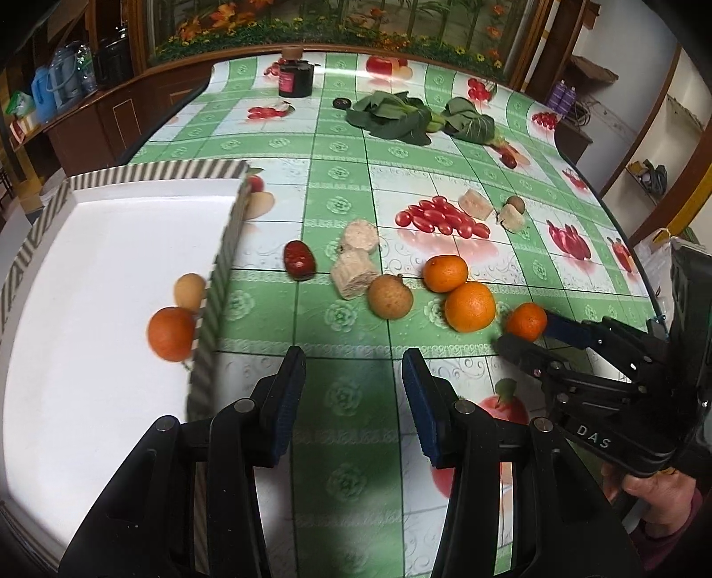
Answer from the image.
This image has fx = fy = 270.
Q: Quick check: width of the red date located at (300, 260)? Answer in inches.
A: 0.8 in.
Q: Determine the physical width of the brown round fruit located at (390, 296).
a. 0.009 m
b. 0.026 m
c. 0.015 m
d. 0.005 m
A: b
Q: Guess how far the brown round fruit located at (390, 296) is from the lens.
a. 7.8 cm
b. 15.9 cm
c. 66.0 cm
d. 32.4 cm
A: b
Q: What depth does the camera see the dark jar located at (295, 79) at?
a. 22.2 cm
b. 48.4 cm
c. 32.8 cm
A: c
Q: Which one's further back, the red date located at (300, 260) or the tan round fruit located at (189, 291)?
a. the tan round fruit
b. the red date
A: b
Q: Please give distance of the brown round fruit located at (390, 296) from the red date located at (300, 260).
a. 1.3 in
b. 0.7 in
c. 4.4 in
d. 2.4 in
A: d
